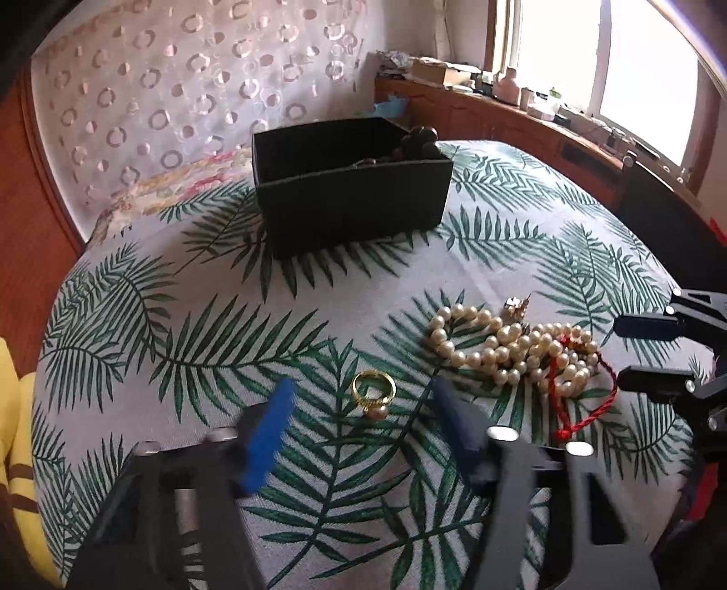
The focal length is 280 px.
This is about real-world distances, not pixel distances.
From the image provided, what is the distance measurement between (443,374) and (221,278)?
14.9cm

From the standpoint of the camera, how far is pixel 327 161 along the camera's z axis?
240 mm

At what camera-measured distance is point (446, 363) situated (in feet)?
0.441

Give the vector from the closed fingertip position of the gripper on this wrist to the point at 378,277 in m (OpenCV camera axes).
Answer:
(0.009, -0.054, 0.039)

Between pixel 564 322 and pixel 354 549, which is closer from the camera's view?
pixel 354 549

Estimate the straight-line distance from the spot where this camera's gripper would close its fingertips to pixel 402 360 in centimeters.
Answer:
2.2

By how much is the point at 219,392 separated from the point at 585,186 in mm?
1388

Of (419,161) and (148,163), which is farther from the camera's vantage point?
(148,163)

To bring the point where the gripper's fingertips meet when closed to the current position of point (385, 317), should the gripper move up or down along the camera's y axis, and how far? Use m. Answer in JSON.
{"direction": "up", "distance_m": 0.030}

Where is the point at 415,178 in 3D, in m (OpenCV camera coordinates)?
(0.033, -0.083, 0.161)

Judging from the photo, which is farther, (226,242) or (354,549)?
(226,242)

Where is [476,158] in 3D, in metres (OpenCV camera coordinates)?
(0.149, -0.198, 0.307)

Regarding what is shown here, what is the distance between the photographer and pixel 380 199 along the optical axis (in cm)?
16.7

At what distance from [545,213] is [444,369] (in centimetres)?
22.1

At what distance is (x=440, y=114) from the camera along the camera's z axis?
135.2 centimetres

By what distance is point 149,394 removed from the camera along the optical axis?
0.384 ft

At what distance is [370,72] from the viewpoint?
5.127 ft

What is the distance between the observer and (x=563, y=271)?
0.179m

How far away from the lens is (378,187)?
159 mm

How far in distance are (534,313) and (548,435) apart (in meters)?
0.078

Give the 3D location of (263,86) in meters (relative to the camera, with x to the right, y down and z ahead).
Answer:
(-0.667, -1.490, 1.330)

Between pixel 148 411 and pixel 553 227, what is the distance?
34.5 centimetres

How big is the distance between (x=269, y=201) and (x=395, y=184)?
0.250 feet

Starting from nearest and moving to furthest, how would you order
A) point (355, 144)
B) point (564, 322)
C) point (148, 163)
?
1. point (564, 322)
2. point (355, 144)
3. point (148, 163)

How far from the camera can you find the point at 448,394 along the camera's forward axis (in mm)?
98

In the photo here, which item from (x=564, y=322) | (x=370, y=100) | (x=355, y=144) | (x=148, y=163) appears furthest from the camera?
(x=370, y=100)

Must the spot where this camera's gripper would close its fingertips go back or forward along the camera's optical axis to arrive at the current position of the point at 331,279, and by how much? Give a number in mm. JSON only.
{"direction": "forward", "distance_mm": 38}
